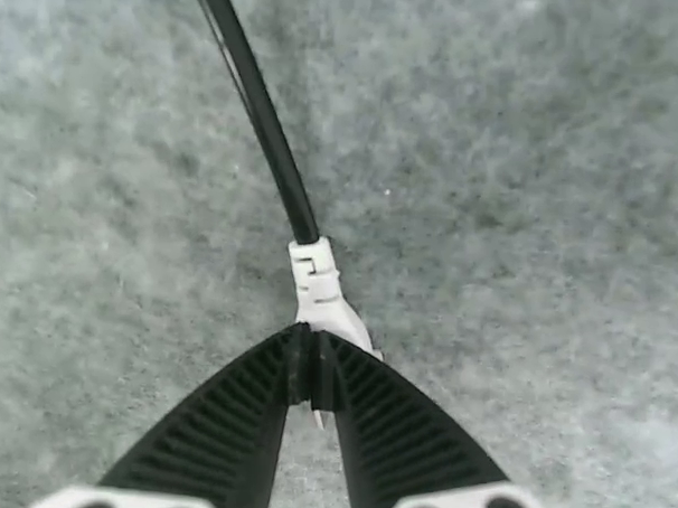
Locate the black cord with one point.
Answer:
[260, 115]

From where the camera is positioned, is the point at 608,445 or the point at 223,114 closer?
the point at 223,114

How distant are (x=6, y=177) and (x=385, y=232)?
90 mm

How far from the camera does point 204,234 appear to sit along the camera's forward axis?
0.399 feet

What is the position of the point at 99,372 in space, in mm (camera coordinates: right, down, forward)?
(-70, 34, 149)

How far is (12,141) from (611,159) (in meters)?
0.13

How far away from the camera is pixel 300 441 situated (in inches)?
6.00

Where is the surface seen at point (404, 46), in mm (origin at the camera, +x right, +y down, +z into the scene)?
(12, -39, 95)

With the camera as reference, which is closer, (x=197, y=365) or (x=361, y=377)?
(x=361, y=377)

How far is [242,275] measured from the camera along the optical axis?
126 mm

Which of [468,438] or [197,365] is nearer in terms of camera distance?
[468,438]

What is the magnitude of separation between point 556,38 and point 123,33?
0.271ft

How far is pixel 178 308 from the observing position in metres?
0.13

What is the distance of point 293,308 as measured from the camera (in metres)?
0.13

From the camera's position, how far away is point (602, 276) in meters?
0.11

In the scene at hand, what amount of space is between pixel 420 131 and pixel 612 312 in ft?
0.20

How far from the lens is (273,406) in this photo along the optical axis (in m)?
0.10

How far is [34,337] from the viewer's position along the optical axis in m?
0.15
